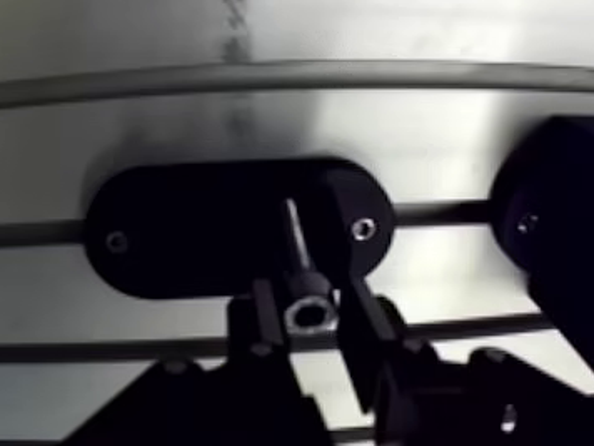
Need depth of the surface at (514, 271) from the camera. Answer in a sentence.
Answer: I'd say 24.5 centimetres.
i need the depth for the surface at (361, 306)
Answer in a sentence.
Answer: I'd say 16.3 centimetres.
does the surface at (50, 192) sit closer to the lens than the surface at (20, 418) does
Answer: yes
